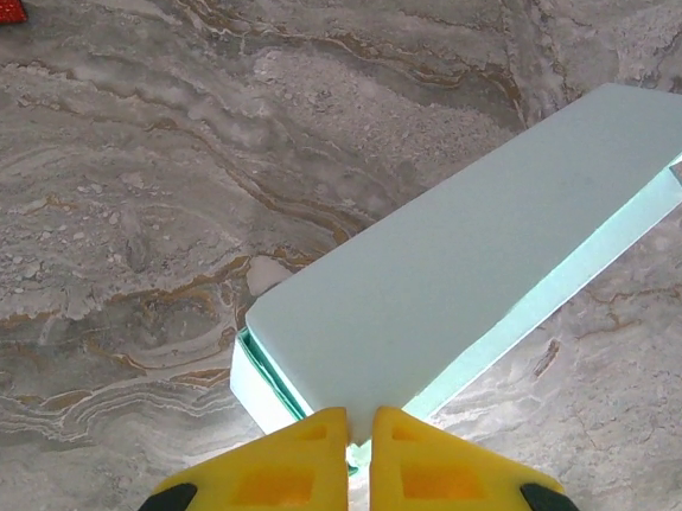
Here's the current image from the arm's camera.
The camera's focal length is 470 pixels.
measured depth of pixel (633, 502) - 9 in
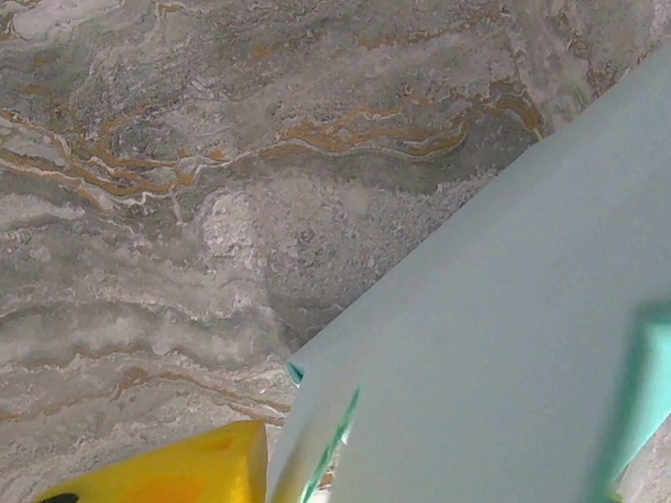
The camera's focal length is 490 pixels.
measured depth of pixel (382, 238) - 8 in
